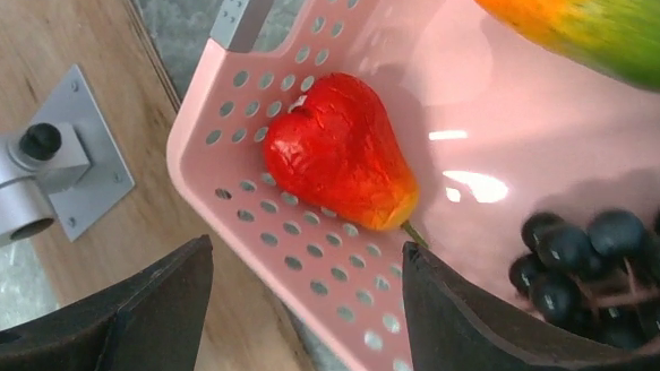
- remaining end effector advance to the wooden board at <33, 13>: 25.4 centimetres.
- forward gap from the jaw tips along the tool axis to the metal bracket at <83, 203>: 14.7 centimetres.
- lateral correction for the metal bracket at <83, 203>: Left.
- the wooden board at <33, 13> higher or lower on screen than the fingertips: Higher.
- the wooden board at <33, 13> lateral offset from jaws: 21.3 centimetres to the left.
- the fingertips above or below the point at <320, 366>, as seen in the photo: Above.
